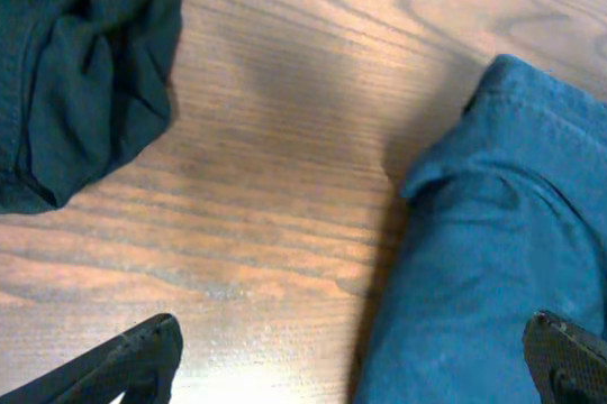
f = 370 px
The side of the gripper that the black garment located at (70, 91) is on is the left.
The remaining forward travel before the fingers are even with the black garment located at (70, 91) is 0.11 metres.
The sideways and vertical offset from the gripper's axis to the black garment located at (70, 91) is 0.14 metres left and 0.04 metres up.
